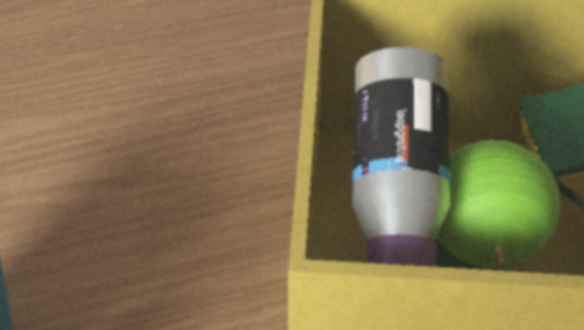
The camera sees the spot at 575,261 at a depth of 49.0 cm.
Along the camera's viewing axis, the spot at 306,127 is 39.5 cm out.
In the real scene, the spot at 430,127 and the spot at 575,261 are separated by 16.2 cm, point to point.
